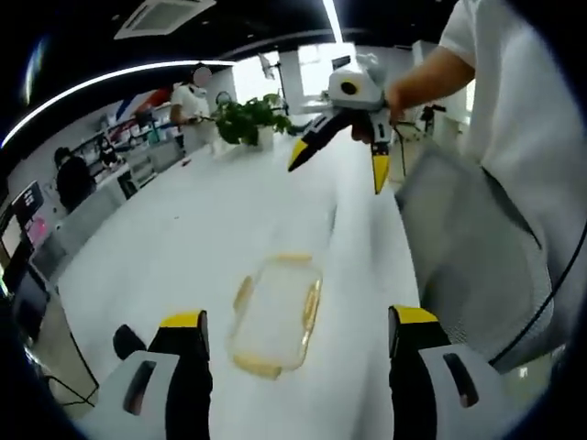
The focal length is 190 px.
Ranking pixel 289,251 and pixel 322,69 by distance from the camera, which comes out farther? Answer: pixel 322,69
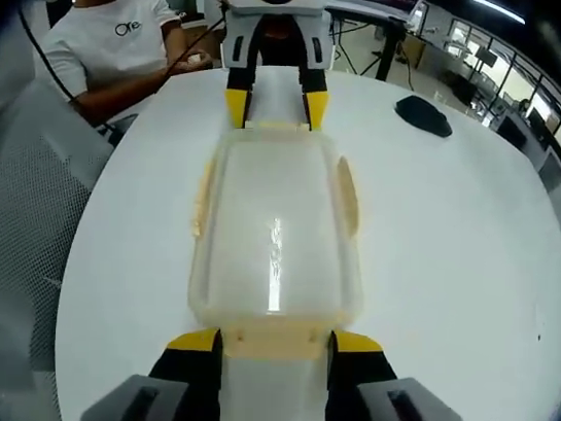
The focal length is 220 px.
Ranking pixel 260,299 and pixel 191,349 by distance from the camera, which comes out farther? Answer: pixel 260,299
